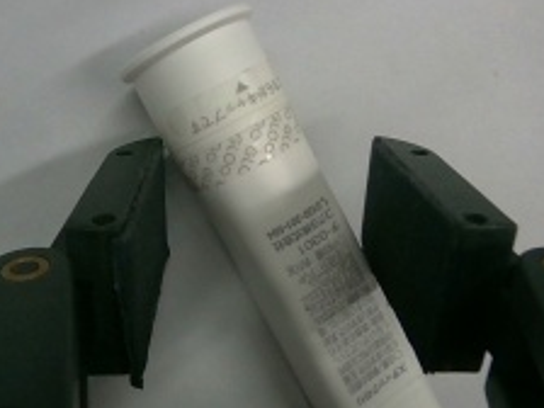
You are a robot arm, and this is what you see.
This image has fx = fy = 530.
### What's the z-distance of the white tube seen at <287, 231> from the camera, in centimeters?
9.3

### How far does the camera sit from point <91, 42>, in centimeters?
10.3

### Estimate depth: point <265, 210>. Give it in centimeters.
9.2

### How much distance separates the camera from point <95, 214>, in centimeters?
6.9

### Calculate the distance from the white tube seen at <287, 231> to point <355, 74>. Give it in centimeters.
5.0

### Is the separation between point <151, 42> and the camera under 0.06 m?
no

